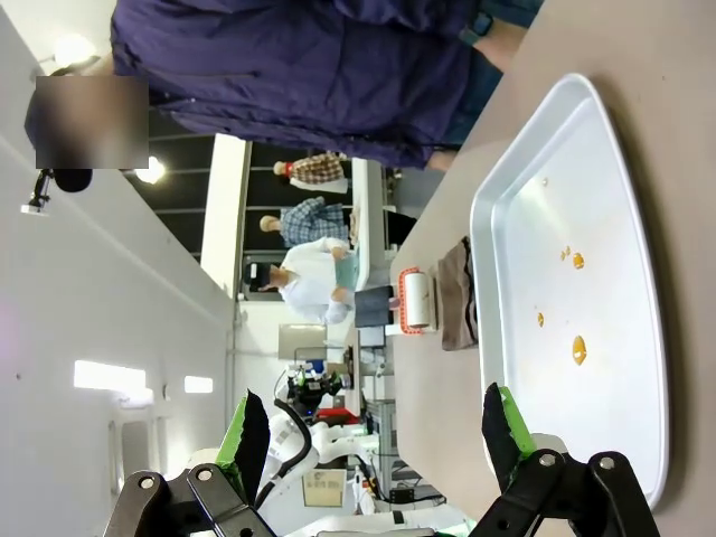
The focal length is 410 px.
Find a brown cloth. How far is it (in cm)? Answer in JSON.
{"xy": [455, 284], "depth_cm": 63.9}
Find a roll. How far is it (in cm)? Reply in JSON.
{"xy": [416, 307], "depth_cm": 77.9}
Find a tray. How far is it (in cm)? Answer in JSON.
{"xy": [555, 200], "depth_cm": 36.6}
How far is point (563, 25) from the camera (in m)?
0.313
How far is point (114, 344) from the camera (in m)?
2.598
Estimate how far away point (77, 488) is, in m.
1.849
